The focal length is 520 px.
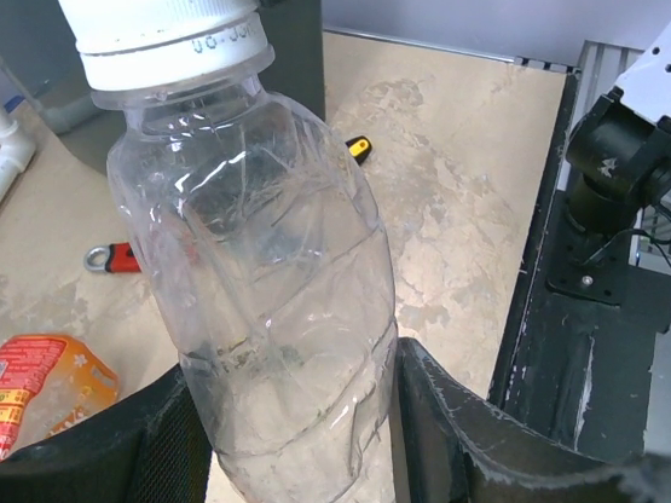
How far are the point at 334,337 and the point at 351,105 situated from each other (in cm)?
59.7

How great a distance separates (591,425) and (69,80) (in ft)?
1.726

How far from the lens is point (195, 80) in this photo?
87 mm

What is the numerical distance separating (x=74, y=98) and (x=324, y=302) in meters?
0.459

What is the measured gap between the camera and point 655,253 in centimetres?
50.6

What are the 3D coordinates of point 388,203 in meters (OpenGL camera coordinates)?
(0.059, 0.053, -0.580)

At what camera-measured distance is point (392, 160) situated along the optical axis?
2.026ft

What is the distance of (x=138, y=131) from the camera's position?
3.69 inches

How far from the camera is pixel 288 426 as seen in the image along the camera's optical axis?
117 millimetres

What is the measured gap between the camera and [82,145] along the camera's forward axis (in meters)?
0.584

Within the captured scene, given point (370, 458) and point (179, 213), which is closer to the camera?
point (179, 213)

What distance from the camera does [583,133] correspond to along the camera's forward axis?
0.434 meters

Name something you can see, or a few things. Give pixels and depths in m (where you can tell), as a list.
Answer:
- red-handled wrench (110, 258): 0.556 m
- clear plastic bottle (256, 270)

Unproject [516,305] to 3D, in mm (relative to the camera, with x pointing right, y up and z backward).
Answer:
(175, -52, -500)

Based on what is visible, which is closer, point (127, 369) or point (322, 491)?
point (322, 491)

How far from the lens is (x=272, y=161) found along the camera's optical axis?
99 mm

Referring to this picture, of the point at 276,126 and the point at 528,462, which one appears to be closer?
the point at 528,462

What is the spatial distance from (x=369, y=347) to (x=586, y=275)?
0.440 m
